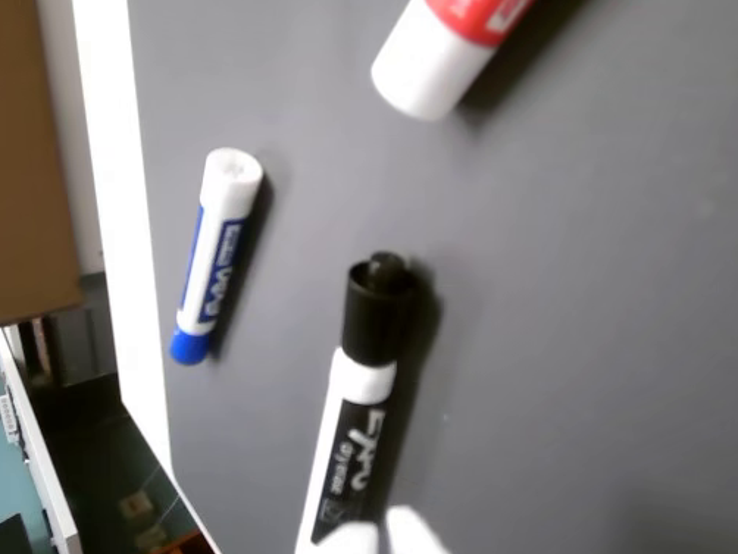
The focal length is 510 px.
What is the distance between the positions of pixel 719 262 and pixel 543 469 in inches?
2.50

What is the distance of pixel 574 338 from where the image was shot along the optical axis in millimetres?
111

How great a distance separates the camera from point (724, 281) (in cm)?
8.7

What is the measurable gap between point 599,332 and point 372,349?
0.189 feet

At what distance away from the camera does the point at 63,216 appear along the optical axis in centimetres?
60.4

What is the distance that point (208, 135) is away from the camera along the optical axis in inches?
8.79

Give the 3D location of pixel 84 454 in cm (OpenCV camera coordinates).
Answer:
(-176.0, 110.2, 311.0)

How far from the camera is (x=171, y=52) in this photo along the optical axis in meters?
0.233

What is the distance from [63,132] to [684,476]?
649 millimetres

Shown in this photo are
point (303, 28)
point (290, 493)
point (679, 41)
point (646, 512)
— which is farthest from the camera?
point (290, 493)

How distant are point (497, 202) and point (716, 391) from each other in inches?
2.15

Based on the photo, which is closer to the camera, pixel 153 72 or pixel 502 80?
pixel 502 80

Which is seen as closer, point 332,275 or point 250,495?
point 332,275

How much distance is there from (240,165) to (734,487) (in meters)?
0.170

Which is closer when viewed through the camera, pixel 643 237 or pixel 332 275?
pixel 643 237

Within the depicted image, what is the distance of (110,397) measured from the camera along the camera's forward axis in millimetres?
3341

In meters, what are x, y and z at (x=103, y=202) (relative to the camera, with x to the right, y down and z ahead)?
(-0.208, -0.059, 0.392)

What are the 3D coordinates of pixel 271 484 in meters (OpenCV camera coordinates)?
(-0.049, 0.104, 0.256)

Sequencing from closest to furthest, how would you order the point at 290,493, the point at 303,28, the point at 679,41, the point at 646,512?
the point at 679,41 < the point at 646,512 < the point at 303,28 < the point at 290,493

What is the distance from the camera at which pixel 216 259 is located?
8.25 inches

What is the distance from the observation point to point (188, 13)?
0.211m

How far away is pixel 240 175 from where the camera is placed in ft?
0.621

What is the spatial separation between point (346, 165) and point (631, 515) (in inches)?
4.47
